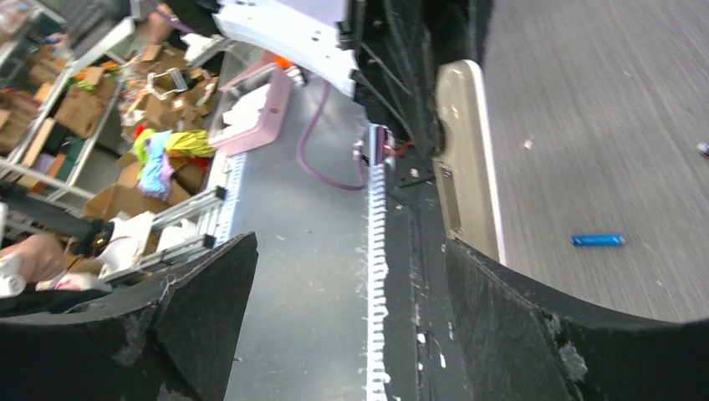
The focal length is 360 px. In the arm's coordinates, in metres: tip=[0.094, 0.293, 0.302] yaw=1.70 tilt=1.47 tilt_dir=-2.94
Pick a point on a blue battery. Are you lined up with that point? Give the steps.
Blue battery: pixel (599, 240)
Spot straight below the gripper: (515, 351)
Error right in the image: about 0.101 m
Error up in the image: about 0.090 m
Image right, in the arm's axes = (cos(yaw), sin(yaw)) = (cos(1.70), sin(1.70)) = (-0.129, 0.992)
Image up, in the arm's axes = (-sin(yaw), cos(yaw)) = (-0.992, -0.129)
Move = error right * image right + error up * image up = 0.101 * (-0.129, 0.992) + 0.090 * (-0.992, -0.129) = (-0.102, 0.089) m
New position = tip + move = (0.094, 0.293) + (-0.102, 0.089) = (-0.008, 0.382) m
Length of the move = sqrt((-0.102)^2 + 0.089^2) = 0.135 m
Lined up (within 0.02 m)? 0.135 >= 0.02, so no
